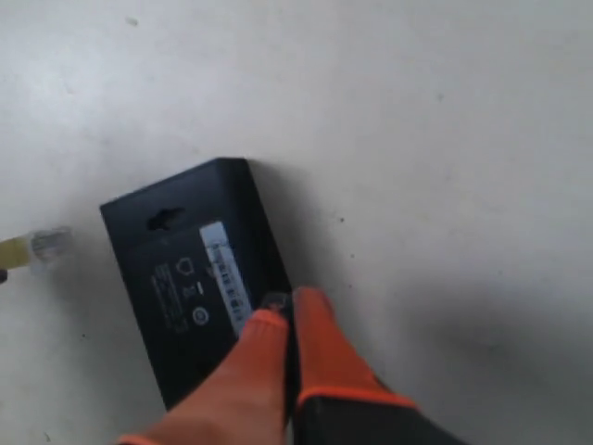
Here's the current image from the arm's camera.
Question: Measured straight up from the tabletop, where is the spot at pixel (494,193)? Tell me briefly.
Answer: Measured up from the tabletop, the spot at pixel (494,193) is at 0 centimeters.

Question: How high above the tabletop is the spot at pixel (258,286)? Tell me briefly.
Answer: Measured up from the tabletop, the spot at pixel (258,286) is at 2 centimeters.

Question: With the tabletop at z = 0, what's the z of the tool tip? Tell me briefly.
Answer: The tool tip's height over the tabletop is 5 centimeters.

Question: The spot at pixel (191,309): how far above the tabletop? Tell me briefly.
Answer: Relative to the tabletop, the height of the spot at pixel (191,309) is 2 centimeters.

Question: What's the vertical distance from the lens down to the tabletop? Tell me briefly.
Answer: The camera is 16 centimeters above the tabletop.

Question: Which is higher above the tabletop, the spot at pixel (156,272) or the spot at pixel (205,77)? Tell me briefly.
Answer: The one that's higher is the spot at pixel (156,272).

